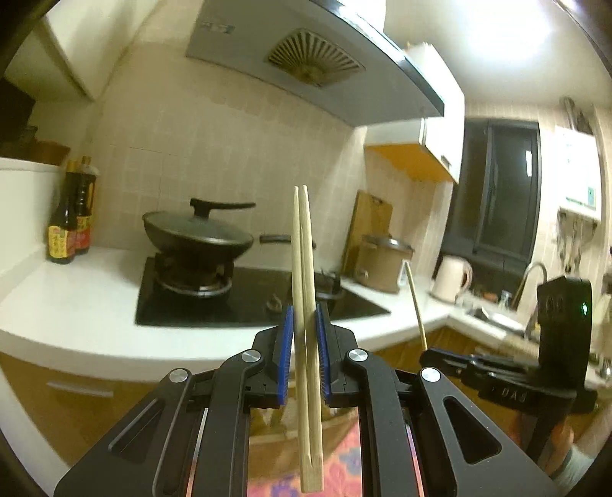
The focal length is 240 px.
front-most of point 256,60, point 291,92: point 256,60
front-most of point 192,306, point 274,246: point 192,306
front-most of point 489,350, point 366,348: point 366,348
